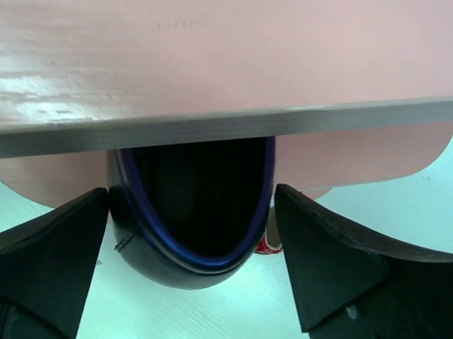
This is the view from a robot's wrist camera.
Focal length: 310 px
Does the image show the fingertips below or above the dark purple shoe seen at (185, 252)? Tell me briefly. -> The fingertips appear above the dark purple shoe seen at (185, 252) in the image.
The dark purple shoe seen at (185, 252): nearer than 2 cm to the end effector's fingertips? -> Nope.
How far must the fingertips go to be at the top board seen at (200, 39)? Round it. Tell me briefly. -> From the fingertips, the distance to the top board seen at (200, 39) comes to 0.10 m.
